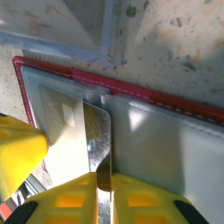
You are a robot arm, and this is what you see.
From the camera, how far is the dark shiny credit card located at [97, 133]? Roughly is fine.
8 cm.
How far away does point [135, 149] sit from the point where this was shot? Roughly is fine.
7 cm.
What depth does the camera see point [42, 200] at? Roughly is fine.
6 cm.
What's the distance between the dark shiny credit card located at [97, 133] and point [135, 149]? Roughly is fine.
2 cm.
Which of these is closer to the viewer: point [8, 63] or point [127, 122]?
Point [127, 122].
What depth does the camera see point [121, 110] at? Roughly is fine.
7 cm.
How far is point [50, 148] from where the picture was taken? Roughly is fine.
13 cm.
